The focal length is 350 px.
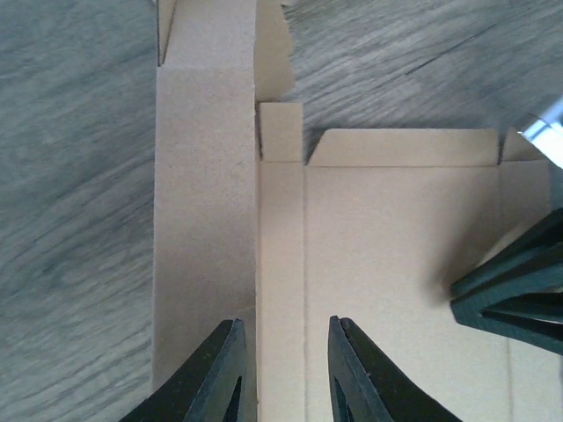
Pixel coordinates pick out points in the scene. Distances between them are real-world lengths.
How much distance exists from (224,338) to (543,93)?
0.27m

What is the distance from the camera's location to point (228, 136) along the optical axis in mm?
96

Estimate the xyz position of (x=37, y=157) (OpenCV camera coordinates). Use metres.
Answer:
(-0.166, -0.038, 0.228)

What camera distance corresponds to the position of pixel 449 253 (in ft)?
0.74

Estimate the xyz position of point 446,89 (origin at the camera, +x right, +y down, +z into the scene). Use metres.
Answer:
(0.111, -0.086, 0.235)

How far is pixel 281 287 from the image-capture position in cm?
22.1

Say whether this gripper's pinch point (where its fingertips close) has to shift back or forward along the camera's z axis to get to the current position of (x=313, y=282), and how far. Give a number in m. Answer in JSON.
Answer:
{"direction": "forward", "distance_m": 0.127}

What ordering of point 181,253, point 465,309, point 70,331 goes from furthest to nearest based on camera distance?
1. point 70,331
2. point 465,309
3. point 181,253

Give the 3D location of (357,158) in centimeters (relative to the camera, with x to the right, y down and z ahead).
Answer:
(4.7, -3.6, 22.4)

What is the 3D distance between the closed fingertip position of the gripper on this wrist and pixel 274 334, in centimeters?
13.0

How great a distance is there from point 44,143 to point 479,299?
28.9cm

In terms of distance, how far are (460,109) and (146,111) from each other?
213mm

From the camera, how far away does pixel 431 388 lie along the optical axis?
0.713 ft

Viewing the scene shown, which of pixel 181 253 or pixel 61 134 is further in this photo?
pixel 61 134

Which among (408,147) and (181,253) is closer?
(181,253)

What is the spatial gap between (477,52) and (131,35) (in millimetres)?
240

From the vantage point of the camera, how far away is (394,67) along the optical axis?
0.772ft

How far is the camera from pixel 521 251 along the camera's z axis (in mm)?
197

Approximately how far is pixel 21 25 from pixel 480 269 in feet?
1.13

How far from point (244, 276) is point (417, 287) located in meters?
0.17

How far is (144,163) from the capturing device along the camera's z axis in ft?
0.75

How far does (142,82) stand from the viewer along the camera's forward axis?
0.763 ft

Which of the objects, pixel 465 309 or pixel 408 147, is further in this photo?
pixel 408 147

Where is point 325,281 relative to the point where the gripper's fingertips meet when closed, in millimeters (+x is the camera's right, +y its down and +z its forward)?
(25, 9, 127)

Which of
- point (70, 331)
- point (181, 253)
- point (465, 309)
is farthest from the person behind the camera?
point (70, 331)

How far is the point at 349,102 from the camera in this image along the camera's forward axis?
233 mm

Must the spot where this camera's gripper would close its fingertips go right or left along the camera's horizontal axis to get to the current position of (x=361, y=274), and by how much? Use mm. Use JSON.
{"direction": "right", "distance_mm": 49}
